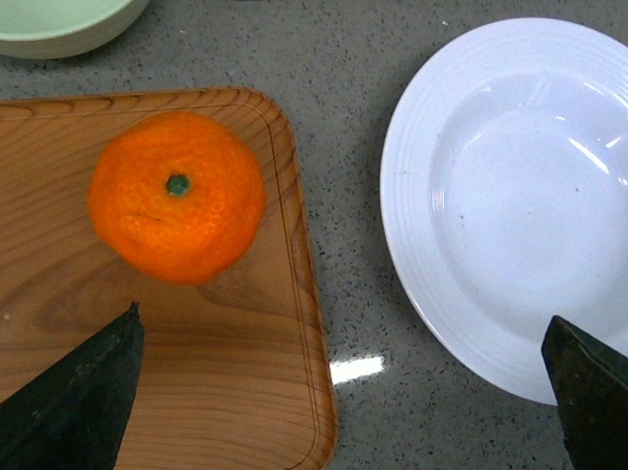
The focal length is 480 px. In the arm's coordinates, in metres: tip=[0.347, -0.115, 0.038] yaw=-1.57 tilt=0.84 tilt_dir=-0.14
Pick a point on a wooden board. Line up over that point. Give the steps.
Wooden board: at (15, 280)
Spot straight below the gripper: (263, 367)
Offset right in the picture ≈ -0.122 m
Offset up in the picture ≈ 0.036 m
Picture right, in the arm's axes = (cos(yaw), sin(yaw)) = (cos(-1.57), sin(-1.57)) = (0.001, -1.000)
Picture up, in the arm's axes = (-sin(yaw), cos(yaw)) = (1.000, 0.001)
Move = offset right × picture right + offset up × picture up = -0.122 × (0.001, -1.000) + 0.036 × (1.000, 0.001) = (0.036, 0.122) m
Goal = tip + move = (0.347, -0.115) + (0.036, 0.122) = (0.383, 0.007) m
Length of the move = √(0.036² + 0.122²) = 0.127 m
Already lined up (within 0.02 m)? 0.127 ≥ 0.02, so no
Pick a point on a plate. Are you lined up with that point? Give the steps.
Plate: at (531, 192)
Spot straight below the gripper: (263, 367)
Offset right in the picture ≈ 0.158 m
Offset up in the picture ≈ 0.105 m
Picture right, in the arm's axes = (cos(yaw), sin(yaw)) = (cos(-1.57), sin(-1.57)) = (0.001, -1.000)
Picture up, in the arm's axes = (-sin(yaw), cos(yaw)) = (1.000, 0.001)
Move = offset right × picture right + offset up × picture up = 0.158 × (0.001, -1.000) + 0.105 × (1.000, 0.001) = (0.105, -0.158) m
Goal = tip + move = (0.347, -0.115) + (0.105, -0.158) = (0.452, -0.273) m
Length of the move = √(0.105² + (-0.158)²) = 0.190 m
Lined up (within 0.02 m)? 0.190 ≥ 0.02, so no
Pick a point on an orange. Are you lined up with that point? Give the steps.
Orange: at (178, 188)
Spot straight below the gripper: (263, 367)
Offset right in the picture ≈ -0.043 m
Offset up in the picture ≈ 0.060 m
Picture right, in the arm's axes = (cos(yaw), sin(yaw)) = (cos(-1.57), sin(-1.57)) = (0.001, -1.000)
Picture up, in the arm's axes = (-sin(yaw), cos(yaw)) = (1.000, 0.001)
Move = offset right × picture right + offset up × picture up = -0.043 × (0.001, -1.000) + 0.060 × (1.000, 0.001) = (0.060, 0.043) m
Goal = tip + move = (0.347, -0.115) + (0.060, 0.043) = (0.407, -0.072) m
Length of the move = √(0.060² + 0.043²) = 0.074 m
Lined up (within 0.02 m)? 0.074 ≥ 0.02, so no
